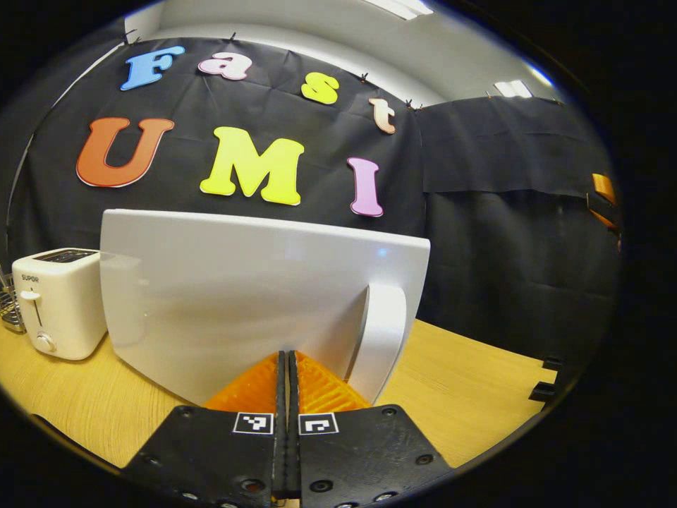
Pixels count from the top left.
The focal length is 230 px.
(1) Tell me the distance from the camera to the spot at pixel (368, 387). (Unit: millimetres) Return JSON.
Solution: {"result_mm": 133}
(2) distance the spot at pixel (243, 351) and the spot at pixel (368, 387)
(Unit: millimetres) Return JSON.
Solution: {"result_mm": 100}
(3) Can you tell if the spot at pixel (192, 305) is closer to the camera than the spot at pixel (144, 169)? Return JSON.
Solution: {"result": true}
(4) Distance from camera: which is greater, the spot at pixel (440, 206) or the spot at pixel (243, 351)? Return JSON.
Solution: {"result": "spot at pixel (440, 206)"}
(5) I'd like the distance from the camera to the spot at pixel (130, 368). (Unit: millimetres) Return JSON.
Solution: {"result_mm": 171}
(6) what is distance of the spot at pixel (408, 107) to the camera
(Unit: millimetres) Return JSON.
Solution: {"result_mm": 1208}
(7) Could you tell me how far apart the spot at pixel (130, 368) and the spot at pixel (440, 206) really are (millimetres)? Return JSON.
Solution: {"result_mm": 1393}
